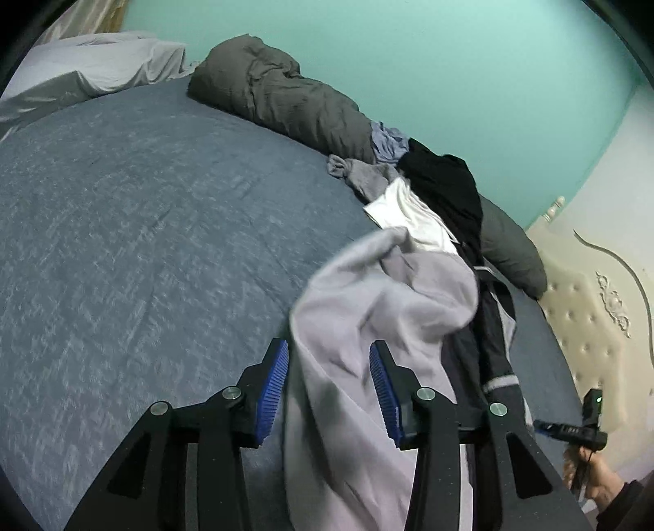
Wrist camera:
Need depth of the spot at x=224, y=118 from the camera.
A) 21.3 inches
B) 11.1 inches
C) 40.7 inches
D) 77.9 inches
A) 21.3 inches
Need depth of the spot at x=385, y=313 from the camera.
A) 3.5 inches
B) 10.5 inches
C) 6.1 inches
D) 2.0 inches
B) 10.5 inches
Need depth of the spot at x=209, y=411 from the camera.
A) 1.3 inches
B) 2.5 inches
B) 2.5 inches
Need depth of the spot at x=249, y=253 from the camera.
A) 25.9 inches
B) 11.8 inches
B) 11.8 inches
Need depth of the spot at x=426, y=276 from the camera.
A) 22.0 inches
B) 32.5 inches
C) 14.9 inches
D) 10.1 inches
C) 14.9 inches
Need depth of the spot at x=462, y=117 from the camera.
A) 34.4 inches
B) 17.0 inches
A) 34.4 inches
